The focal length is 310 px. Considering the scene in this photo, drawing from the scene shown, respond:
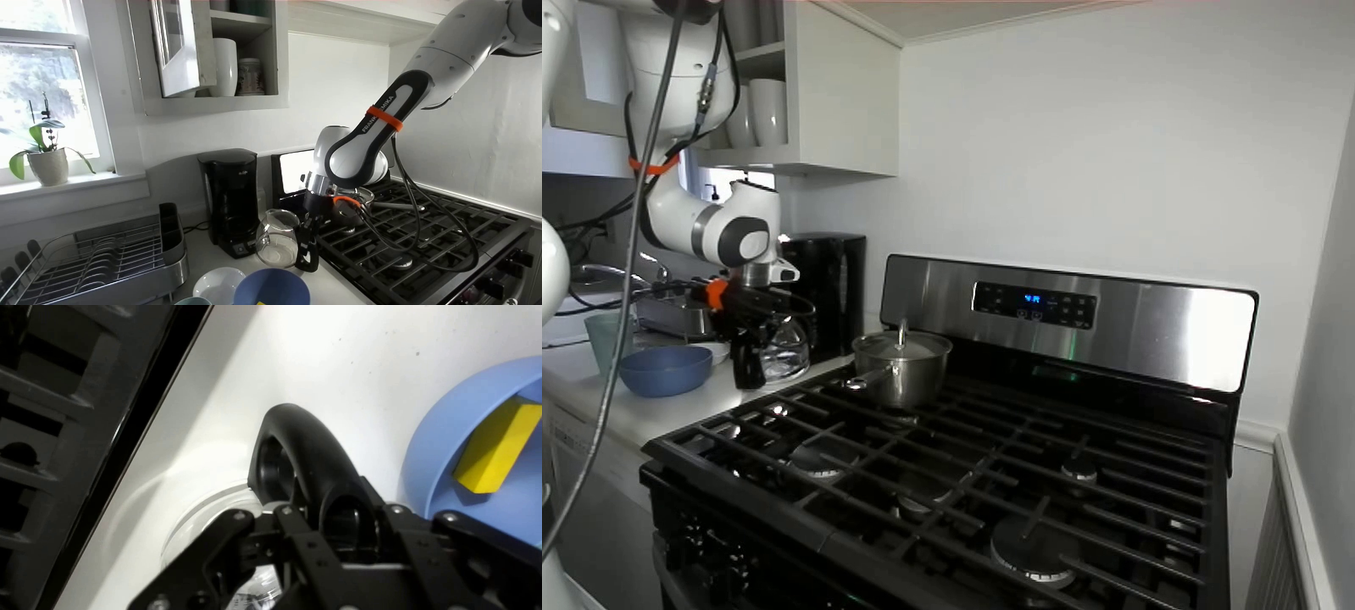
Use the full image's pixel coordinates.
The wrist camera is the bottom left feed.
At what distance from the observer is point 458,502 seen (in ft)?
0.971

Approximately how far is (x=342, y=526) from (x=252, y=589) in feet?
0.648

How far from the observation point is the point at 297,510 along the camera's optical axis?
4.98 inches

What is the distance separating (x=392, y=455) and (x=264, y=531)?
0.180 meters

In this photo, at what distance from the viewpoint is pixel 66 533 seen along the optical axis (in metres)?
0.198

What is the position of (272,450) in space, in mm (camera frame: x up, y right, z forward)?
(6, 0, 204)

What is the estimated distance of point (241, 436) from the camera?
8.89 inches

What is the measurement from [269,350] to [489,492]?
224 mm

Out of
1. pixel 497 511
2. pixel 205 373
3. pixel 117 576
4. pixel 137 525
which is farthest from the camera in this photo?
pixel 497 511

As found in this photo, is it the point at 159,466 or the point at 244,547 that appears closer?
the point at 244,547

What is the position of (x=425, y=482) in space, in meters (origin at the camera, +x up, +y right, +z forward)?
(-0.015, 0.101, 0.206)

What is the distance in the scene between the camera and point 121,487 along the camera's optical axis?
22.6 centimetres

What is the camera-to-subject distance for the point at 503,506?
0.966 feet

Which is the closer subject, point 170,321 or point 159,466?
point 170,321

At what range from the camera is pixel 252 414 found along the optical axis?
219 millimetres

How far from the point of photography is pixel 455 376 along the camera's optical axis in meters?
0.238

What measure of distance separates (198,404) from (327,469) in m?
0.111
